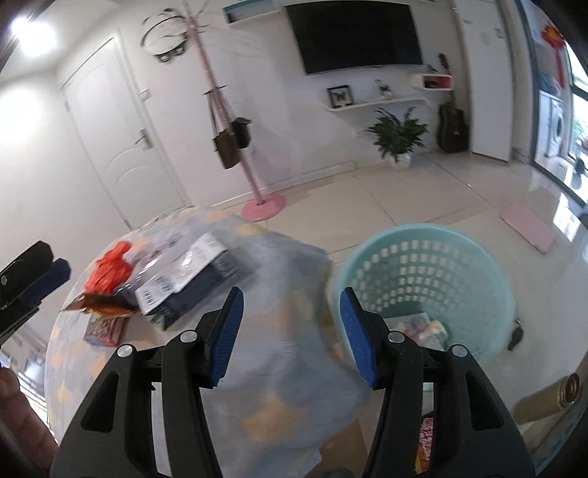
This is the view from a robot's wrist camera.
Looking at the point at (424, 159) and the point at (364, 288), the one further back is the point at (424, 159).
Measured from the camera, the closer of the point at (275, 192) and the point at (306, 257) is the point at (306, 257).
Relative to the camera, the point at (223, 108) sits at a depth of 1.25 m.
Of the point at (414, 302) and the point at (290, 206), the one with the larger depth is the point at (290, 206).
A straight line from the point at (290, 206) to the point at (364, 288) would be 1.39 m long.
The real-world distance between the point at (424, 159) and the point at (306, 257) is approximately 2.02 m.
